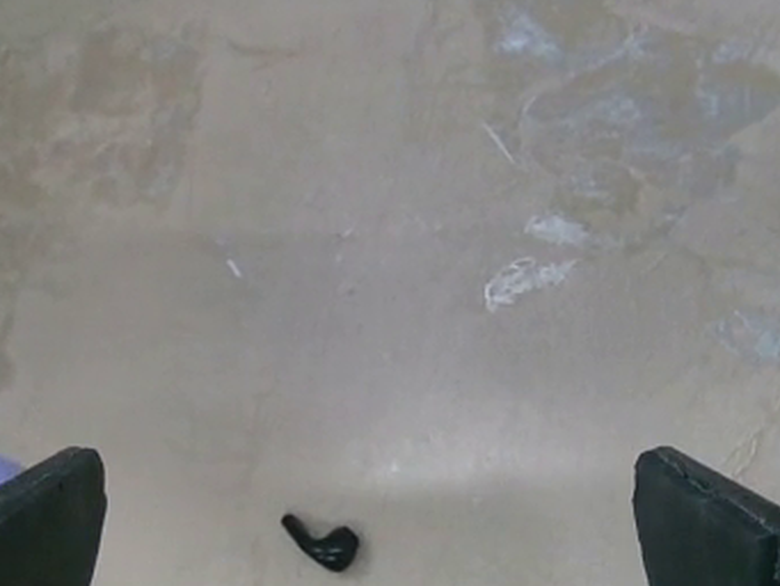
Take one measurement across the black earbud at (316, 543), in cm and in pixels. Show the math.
Actual size ≈ 2.4 cm
Edge pixels: (292, 537), (356, 553)
Size in pixels = √((356 − 292)² + (553 − 537)²) = 66 px
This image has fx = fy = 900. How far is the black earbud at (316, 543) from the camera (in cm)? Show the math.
Distance = focal length × actual size ÷ size in pixels = 900 × 2.4 ÷ 66 = 32.7 cm
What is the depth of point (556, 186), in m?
0.307
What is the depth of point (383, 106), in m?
0.339
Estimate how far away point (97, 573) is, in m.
0.367
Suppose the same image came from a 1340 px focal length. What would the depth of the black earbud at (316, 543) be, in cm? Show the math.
Distance = focal length × actual size ÷ size in pixels = 1340 × 2.4 ÷ 66 = 48.7 cm
